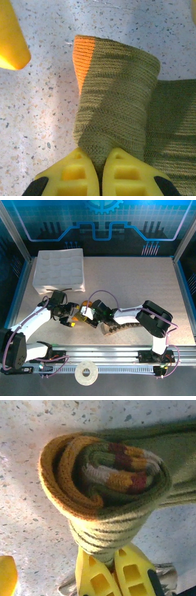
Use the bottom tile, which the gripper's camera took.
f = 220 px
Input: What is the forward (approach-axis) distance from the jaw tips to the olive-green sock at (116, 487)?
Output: 0.8 in
